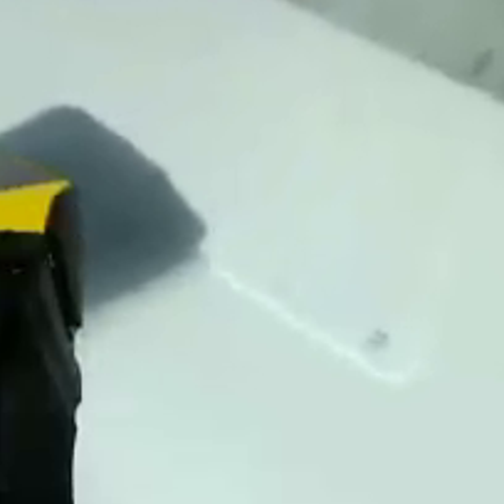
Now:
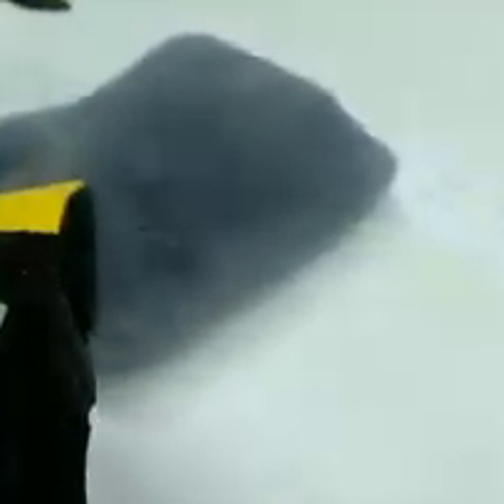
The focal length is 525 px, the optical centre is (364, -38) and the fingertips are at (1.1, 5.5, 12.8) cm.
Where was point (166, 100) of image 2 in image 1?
[50, 156]
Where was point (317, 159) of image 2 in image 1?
[146, 216]
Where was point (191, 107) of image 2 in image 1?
[67, 165]
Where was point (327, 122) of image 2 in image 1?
[160, 192]
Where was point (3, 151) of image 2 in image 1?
out of view
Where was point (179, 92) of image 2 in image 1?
[58, 151]
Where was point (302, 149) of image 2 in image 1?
[140, 208]
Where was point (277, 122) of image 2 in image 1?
[126, 187]
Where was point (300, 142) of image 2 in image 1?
[139, 203]
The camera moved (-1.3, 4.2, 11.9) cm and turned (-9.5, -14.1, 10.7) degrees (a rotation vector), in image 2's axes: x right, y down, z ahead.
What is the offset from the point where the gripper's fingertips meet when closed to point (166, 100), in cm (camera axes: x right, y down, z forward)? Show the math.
Same point in image 1: (50, 156)
Lens distortion: too large to triangulate
Estimated depth ~ 25.9 cm
Right of the camera ~ -10.5 cm
Down from the camera ~ 7.3 cm
Offset = (right, down, depth) - fingertips = (-10.5, 7.3, 25.9) - (1.1, 5.5, 12.8) = (-11.6, 1.8, 13.1) cm
Would closing now pinch that exact spot? no
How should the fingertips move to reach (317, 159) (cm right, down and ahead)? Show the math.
Same point in image 1: (146, 216)
Lens distortion: too large to triangulate
Estimated depth ~ 23.4 cm
Right of the camera ~ -2.2 cm
Down from the camera ~ 9.3 cm
Offset = (right, down, depth) - fingertips = (-2.2, 9.3, 23.4) - (1.1, 5.5, 12.8) = (-3.3, 3.8, 10.6) cm
Would closing now pinch that exact spot? no
